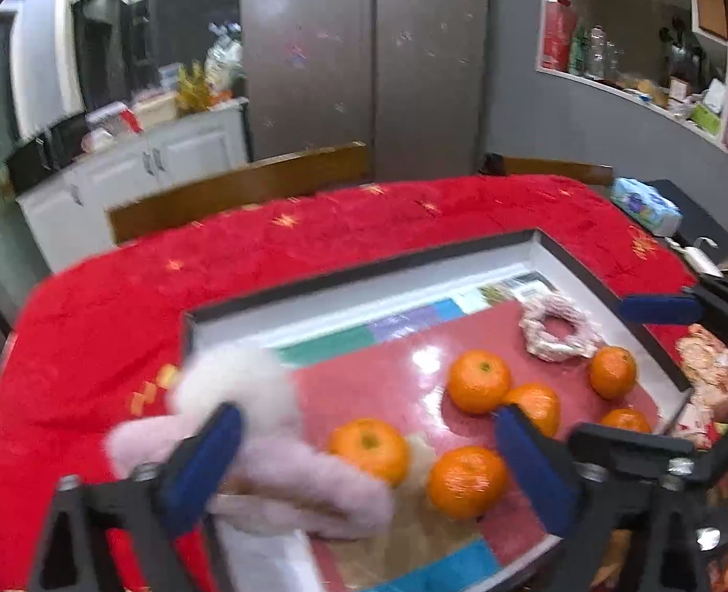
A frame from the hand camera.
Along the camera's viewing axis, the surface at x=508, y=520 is 12.2 centimeters out.
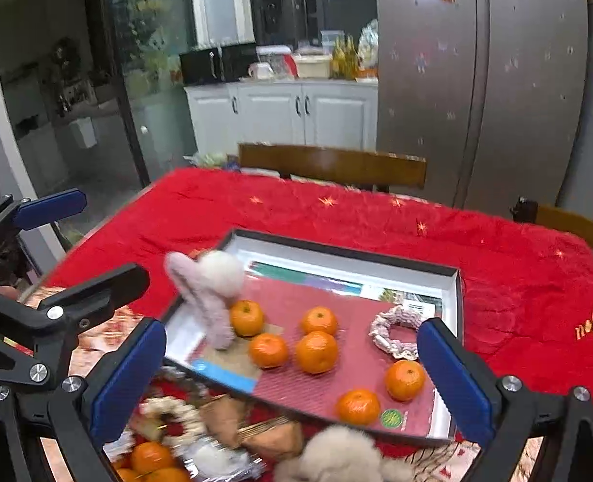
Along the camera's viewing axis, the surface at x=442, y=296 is 33.0 centimeters out.
